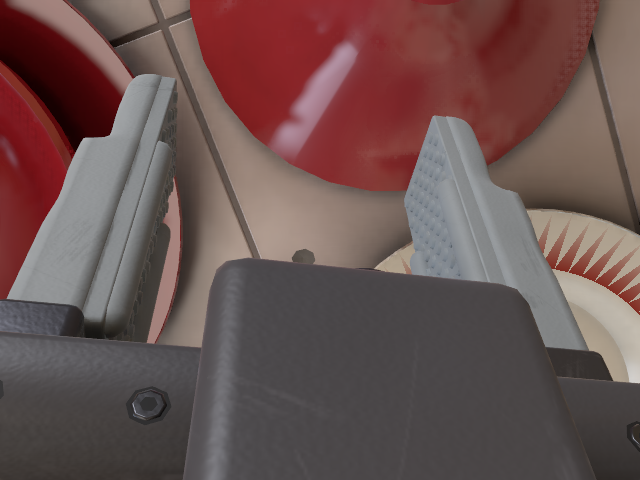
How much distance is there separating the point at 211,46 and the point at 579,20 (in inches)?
5.92

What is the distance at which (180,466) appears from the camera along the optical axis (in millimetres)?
63

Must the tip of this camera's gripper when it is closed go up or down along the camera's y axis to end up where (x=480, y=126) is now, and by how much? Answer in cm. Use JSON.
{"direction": "up", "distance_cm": 2.1}

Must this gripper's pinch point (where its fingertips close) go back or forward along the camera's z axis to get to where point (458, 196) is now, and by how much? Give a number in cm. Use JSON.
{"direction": "back", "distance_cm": 2.9}

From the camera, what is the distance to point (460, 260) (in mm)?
115

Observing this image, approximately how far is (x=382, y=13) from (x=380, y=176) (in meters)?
0.082

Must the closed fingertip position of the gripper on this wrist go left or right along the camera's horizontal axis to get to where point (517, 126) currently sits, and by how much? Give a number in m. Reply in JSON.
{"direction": "right", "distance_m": 0.089}

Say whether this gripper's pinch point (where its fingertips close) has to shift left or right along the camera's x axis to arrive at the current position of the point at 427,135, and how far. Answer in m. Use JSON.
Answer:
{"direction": "right", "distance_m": 0.032}

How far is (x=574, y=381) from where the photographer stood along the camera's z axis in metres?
0.081

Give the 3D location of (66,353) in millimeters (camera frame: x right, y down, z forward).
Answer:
(-30, 13, 70)

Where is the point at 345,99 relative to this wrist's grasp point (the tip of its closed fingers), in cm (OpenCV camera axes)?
(1.5, -2.8, 7.2)

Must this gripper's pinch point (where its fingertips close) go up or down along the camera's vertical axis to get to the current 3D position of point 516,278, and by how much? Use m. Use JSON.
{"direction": "down", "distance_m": 0.032}

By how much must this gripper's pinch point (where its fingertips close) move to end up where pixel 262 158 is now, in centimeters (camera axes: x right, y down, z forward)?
(-2.1, -1.2, 11.4)

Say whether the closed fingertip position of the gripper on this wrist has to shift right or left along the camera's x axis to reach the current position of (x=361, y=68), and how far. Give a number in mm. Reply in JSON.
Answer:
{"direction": "right", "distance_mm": 20}

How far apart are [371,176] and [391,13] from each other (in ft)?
0.270

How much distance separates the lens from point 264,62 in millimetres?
235

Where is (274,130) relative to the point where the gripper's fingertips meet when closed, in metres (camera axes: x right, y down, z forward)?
(-0.014, -0.021, 0.099)

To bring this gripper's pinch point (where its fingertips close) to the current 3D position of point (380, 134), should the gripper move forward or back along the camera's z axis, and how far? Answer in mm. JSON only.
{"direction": "forward", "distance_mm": 83}

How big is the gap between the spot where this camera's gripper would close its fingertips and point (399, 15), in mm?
65

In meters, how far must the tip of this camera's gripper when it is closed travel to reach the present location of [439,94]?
0.089
